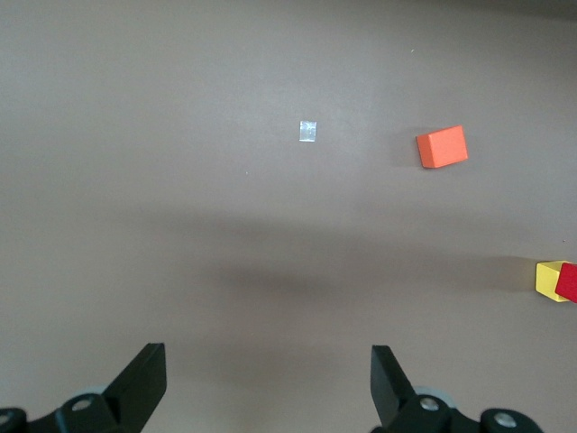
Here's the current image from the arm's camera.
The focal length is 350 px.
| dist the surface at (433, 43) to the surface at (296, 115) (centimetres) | 23.1 |
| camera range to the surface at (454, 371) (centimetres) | 60.8 |
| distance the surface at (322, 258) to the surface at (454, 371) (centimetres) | 31.3 |
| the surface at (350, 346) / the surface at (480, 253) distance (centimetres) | 26.7 |
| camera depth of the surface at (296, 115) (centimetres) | 53.4 |
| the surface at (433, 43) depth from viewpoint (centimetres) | 52.0 |
